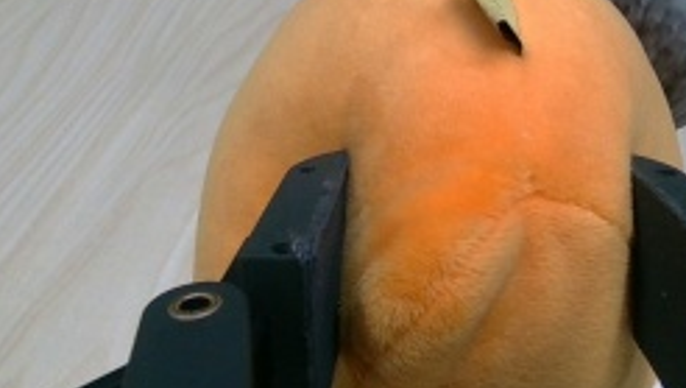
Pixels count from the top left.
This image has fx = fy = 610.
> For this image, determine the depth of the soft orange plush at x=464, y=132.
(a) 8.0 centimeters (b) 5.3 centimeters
a
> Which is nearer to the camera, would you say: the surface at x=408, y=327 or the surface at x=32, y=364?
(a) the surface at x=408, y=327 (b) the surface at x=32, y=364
a
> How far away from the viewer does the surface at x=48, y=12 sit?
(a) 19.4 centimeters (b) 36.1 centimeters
b
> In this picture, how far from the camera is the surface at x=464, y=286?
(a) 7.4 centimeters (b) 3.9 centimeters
a
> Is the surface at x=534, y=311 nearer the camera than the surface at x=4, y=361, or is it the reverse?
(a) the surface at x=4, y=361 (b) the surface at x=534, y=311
b
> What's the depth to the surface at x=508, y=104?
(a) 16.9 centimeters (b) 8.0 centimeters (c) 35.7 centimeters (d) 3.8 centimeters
b
